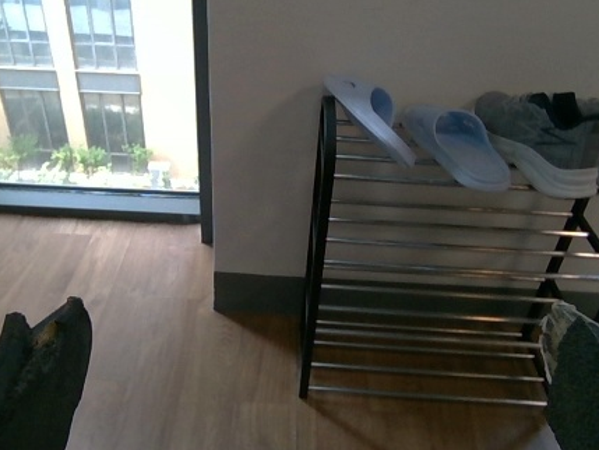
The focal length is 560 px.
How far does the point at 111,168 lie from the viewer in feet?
5.311

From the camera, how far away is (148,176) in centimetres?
162.8

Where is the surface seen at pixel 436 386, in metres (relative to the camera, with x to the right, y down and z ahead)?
(0.249, 0.295, 1.054)

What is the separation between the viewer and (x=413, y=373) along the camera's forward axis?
1.061 metres

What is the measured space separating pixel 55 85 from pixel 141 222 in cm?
45.8

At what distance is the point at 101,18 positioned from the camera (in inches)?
53.70

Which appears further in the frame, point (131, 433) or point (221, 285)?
point (221, 285)

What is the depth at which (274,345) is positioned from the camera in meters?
1.102

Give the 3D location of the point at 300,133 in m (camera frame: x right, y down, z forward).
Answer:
(0.002, -0.163, 0.992)

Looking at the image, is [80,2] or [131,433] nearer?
[131,433]

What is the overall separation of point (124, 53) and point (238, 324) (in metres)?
0.781

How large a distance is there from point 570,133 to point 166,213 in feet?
3.396

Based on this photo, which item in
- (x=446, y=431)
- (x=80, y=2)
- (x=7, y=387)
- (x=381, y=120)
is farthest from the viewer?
(x=80, y=2)

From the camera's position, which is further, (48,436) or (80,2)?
(80,2)

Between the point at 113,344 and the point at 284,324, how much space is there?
0.340m

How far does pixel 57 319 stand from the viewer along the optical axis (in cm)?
8.7

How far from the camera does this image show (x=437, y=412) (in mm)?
1007

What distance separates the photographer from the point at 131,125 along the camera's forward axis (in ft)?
5.035

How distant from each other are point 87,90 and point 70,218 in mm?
355

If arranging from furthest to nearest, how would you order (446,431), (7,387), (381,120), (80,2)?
(80,2) → (446,431) → (381,120) → (7,387)

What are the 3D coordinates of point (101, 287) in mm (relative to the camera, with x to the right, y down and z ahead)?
(-440, 138, 1214)

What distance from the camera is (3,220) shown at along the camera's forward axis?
1.430m

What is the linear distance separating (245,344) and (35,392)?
104.6 centimetres
